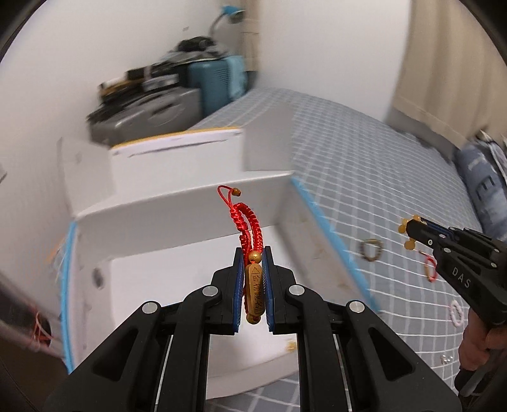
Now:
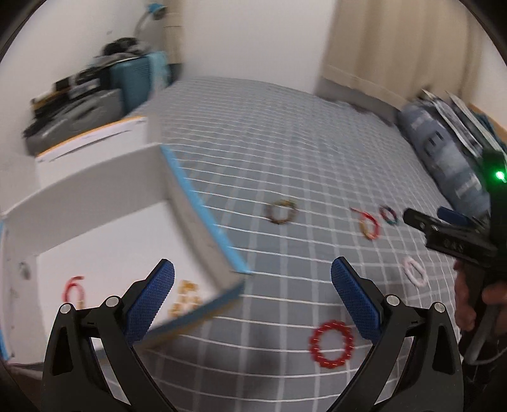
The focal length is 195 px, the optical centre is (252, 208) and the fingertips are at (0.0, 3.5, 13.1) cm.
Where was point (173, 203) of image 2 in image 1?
[281, 229]
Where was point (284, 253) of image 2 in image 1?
[373, 288]
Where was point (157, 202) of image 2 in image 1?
[265, 226]
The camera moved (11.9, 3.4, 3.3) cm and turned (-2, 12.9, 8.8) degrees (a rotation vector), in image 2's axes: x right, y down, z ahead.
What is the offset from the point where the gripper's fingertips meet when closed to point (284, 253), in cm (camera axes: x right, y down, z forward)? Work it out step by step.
Match in image 1: (373, 288)
Lens distortion: too large to triangulate
Estimated depth ~ 30.3 cm
Right of the camera ~ 5.2 cm
Down from the camera ~ 7.1 cm
From the fingertips = (right, down, depth) - fingertips = (5.2, 7.1, 30.3) - (0.0, 3.5, 13.1) = (5.2, 3.6, 17.2) cm
Between the fingers? no
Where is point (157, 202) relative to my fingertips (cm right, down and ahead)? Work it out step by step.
Match in image 1: (265, 226)
Lens distortion: too large to triangulate
Estimated depth ~ 33.0 cm
Right of the camera ~ -17.4 cm
Down from the camera ~ -1.0 cm
From the fingertips = (right, down, depth) - fingertips = (-17.4, -1.0, 33.0) - (0.0, 3.5, 13.1) = (-17.4, -4.5, 19.9) cm
Between the fingers? no
